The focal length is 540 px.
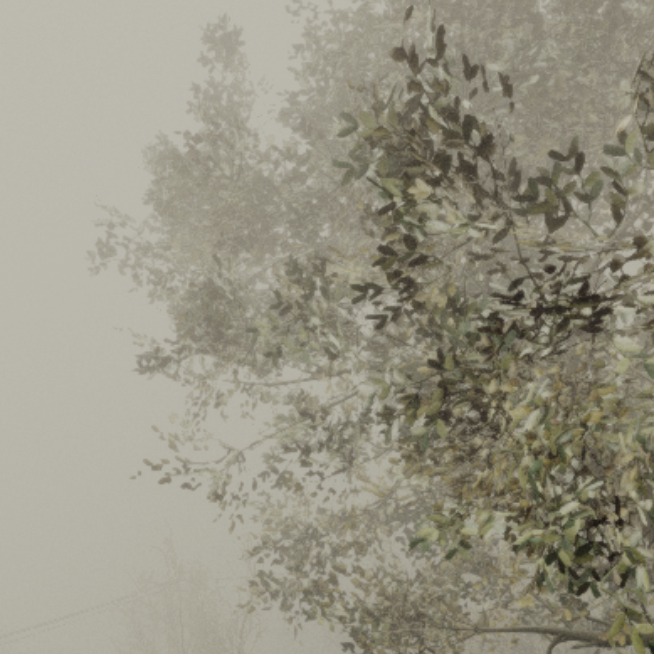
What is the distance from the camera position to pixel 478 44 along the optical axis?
316 inches

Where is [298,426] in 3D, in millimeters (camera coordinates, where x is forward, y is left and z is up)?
(7788, 450, -1490)

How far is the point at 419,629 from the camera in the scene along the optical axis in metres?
7.59

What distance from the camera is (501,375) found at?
3.84 meters

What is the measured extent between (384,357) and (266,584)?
5616 millimetres

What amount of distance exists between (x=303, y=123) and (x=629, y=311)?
502 cm

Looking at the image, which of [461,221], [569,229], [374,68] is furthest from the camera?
[569,229]

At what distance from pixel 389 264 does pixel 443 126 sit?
89cm

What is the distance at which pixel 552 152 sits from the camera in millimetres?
4082

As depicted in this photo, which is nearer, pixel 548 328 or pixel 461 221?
pixel 461 221

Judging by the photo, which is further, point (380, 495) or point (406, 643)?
point (406, 643)

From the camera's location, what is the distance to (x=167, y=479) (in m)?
6.34

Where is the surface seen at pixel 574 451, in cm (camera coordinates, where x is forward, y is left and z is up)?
(377, -161, -86)

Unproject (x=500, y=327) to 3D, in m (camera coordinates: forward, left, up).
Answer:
(3.41, -0.99, -0.03)

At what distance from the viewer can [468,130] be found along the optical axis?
12.0ft

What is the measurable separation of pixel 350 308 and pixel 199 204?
16.7ft

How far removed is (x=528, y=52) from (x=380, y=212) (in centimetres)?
527

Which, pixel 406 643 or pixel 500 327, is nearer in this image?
pixel 500 327

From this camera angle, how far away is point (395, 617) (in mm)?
8055

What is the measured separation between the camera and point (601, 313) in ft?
12.2

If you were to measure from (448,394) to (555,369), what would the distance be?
4.48 ft

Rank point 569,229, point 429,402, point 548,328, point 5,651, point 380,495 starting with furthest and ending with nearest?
point 5,651 → point 569,229 → point 380,495 → point 429,402 → point 548,328

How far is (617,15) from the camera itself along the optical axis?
302 inches
